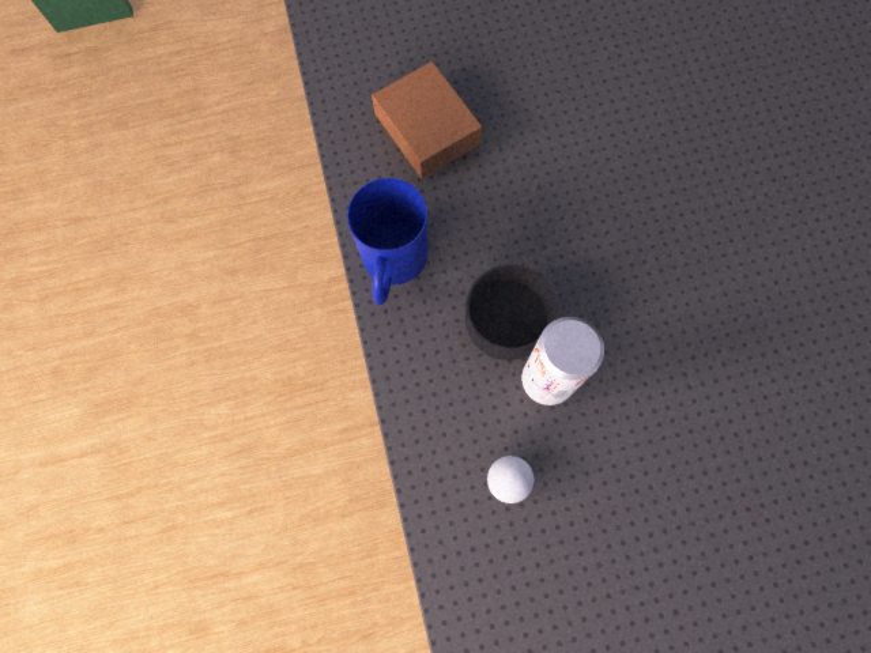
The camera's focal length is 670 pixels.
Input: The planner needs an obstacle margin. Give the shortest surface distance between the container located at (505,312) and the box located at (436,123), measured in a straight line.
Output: roughly 14 cm
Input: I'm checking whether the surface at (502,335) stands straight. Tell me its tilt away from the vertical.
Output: roughly 90 deg
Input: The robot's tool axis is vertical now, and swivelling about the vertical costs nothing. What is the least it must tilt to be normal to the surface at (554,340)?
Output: roughly 0 deg
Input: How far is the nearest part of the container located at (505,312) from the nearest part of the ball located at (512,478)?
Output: roughly 10 cm
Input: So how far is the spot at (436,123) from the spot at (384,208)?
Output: roughly 11 cm
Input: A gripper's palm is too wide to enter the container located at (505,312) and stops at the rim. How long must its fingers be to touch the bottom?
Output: roughly 4 cm
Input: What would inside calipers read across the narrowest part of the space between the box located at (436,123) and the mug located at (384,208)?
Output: roughly 6 cm
